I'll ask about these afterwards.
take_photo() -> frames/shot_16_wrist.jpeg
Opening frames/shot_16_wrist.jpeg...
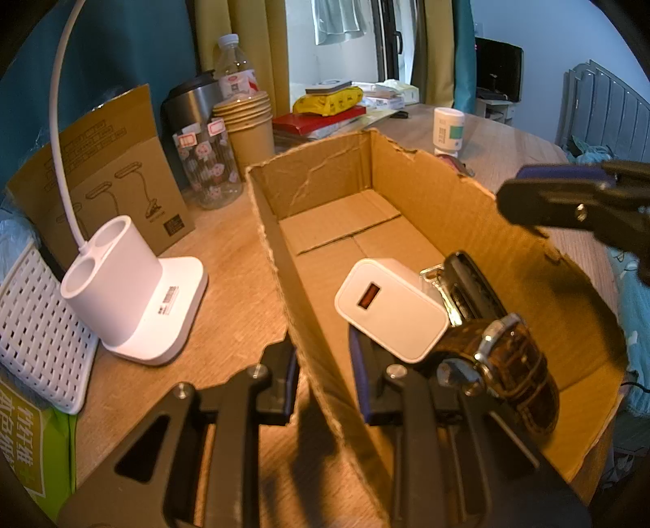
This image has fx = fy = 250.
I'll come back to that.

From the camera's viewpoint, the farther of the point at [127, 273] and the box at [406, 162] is the box at [406, 162].
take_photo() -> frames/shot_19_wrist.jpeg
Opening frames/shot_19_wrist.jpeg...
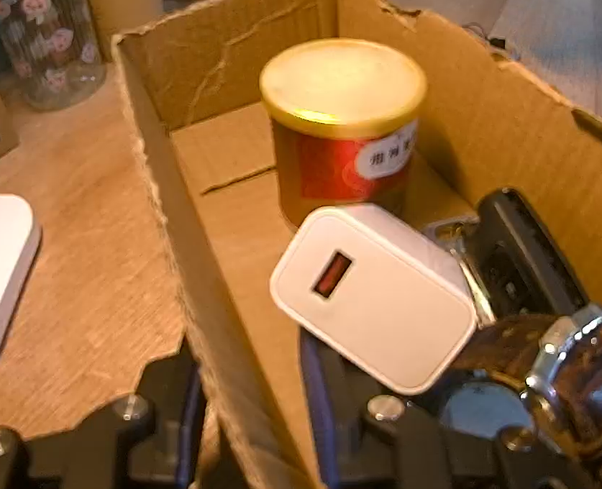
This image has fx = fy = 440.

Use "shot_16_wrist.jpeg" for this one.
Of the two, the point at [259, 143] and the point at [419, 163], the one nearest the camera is the point at [419, 163].
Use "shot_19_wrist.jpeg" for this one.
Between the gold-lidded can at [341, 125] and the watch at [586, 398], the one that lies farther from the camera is the gold-lidded can.
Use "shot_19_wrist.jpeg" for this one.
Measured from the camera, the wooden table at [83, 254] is 17.7 cm away.
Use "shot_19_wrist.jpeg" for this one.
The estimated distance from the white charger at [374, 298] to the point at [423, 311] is 1.2 cm.
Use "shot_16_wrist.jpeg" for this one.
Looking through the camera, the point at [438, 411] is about 6.2 cm away.
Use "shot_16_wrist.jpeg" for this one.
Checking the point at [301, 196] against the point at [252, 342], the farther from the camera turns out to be the point at [301, 196].
